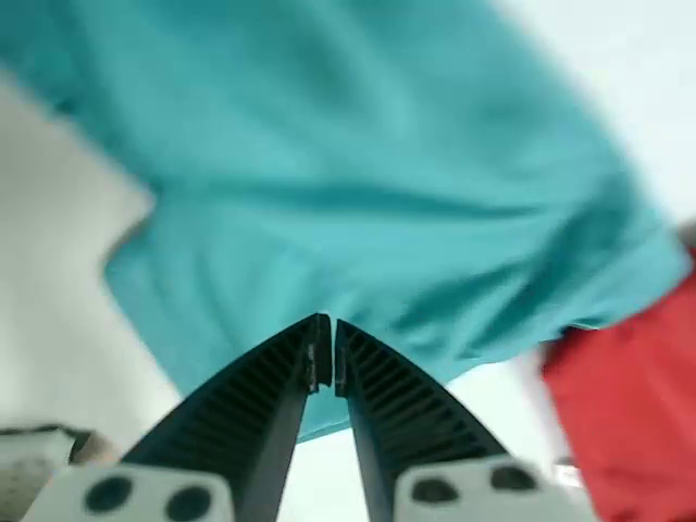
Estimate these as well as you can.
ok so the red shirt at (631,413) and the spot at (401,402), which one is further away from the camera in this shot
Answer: the red shirt at (631,413)
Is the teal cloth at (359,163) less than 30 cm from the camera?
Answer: yes
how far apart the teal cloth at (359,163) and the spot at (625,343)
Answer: 12.6 cm
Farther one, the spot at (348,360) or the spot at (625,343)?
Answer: the spot at (625,343)
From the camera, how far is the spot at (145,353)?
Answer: 21.8 cm
